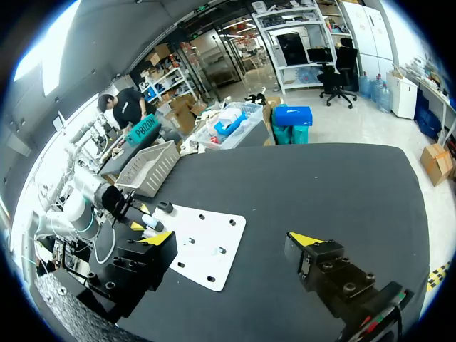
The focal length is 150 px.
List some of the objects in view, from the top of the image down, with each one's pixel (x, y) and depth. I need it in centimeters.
1. white metal shelf: [296, 84]; 233.6 cm
2. cardboard box: [177, 102]; 274.6 cm
3. cardboard box: [199, 106]; 288.7 cm
4. clear plastic bin: [254, 112]; 71.5 cm
5. cardboard box: [181, 116]; 266.9 cm
6. teal box: [145, 126]; 131.0 cm
7. gray plastic crate: [144, 174]; 67.4 cm
8. white plate with holes: [208, 242]; 28.7 cm

